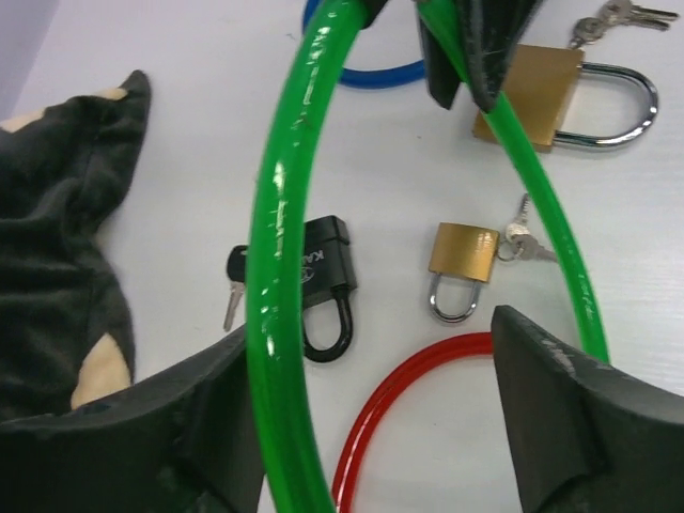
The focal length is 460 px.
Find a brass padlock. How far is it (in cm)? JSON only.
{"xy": [463, 257], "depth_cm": 27.0}
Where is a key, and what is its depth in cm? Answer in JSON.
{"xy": [588, 31], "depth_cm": 29.5}
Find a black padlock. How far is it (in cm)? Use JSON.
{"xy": [327, 269], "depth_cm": 28.8}
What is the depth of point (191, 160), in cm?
40.1
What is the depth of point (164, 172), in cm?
41.0
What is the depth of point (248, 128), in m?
0.387
